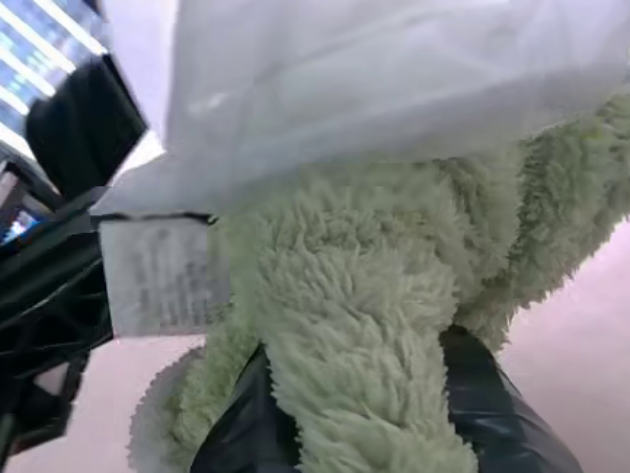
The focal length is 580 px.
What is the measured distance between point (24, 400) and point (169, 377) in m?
0.050

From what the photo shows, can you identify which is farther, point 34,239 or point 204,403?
point 34,239

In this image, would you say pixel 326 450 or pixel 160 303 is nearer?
pixel 326 450

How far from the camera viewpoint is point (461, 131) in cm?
7.3

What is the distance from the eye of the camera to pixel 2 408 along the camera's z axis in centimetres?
11.4

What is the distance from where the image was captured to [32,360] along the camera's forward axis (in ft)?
0.382

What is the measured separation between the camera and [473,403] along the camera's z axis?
6.2cm

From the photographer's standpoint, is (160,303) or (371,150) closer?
(371,150)

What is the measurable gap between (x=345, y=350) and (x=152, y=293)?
5.1 cm

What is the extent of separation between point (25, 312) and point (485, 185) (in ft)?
0.288

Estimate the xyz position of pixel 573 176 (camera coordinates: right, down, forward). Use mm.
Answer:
(37, -8, 84)

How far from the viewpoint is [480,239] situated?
0.261 ft

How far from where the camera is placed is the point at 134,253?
0.099 meters

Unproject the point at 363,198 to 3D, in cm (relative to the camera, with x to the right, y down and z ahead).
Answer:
(0.6, -0.4, 6.9)

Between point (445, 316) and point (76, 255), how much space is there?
0.070 m

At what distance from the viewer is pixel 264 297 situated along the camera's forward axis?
2.67 inches

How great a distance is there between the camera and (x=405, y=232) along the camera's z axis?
0.231ft

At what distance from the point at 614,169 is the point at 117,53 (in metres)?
0.073

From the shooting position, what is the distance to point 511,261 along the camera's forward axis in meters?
0.085

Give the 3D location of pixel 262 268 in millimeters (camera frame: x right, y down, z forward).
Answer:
(-6, 4, 68)

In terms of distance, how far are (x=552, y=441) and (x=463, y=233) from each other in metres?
0.028
